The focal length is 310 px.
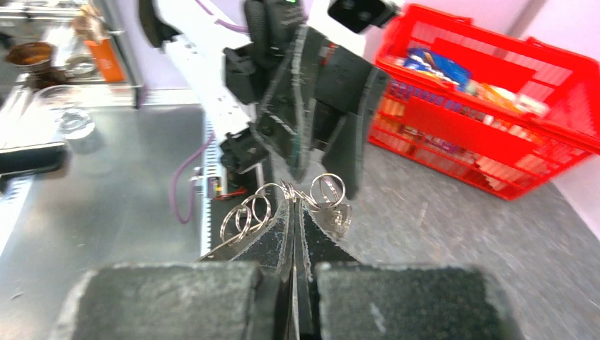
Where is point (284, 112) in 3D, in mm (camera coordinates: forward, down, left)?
(257, -49, 12)

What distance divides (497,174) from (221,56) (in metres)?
0.62

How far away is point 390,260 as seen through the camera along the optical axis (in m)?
0.60

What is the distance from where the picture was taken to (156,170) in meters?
0.66

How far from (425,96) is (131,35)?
2.156ft

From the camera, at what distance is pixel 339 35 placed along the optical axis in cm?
26.8

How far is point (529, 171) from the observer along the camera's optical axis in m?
0.61

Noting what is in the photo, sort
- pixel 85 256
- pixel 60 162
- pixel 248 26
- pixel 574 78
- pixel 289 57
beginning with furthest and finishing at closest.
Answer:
pixel 574 78, pixel 60 162, pixel 85 256, pixel 248 26, pixel 289 57

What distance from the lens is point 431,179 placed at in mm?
732

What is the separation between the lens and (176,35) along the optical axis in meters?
0.51

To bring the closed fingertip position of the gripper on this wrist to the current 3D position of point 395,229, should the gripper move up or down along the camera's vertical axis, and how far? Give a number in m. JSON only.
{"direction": "down", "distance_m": 0.105}

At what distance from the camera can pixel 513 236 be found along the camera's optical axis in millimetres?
661

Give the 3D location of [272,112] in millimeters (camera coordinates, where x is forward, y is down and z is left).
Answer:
(260, -50, 22)

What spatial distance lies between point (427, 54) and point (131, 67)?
73.0 centimetres

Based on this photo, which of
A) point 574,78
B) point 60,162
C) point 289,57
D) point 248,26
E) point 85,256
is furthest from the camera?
point 574,78

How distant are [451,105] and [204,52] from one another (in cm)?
45.9

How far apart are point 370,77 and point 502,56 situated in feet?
2.24

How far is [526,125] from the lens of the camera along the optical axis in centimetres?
53.4

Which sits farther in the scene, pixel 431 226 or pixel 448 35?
pixel 448 35

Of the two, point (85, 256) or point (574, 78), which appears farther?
point (574, 78)

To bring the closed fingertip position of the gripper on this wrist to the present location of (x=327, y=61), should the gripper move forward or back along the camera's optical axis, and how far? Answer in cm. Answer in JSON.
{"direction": "forward", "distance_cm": 11.3}

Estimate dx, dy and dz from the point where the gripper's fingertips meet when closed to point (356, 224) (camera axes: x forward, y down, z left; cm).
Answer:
(48.7, 9.4, -12.2)

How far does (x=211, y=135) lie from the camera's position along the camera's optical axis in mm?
739

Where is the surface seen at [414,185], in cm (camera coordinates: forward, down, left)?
(71.7, 3.4, -27.4)

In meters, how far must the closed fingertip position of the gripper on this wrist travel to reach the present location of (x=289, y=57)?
0.15

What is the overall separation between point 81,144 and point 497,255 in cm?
93.6

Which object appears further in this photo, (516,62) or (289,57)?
(516,62)
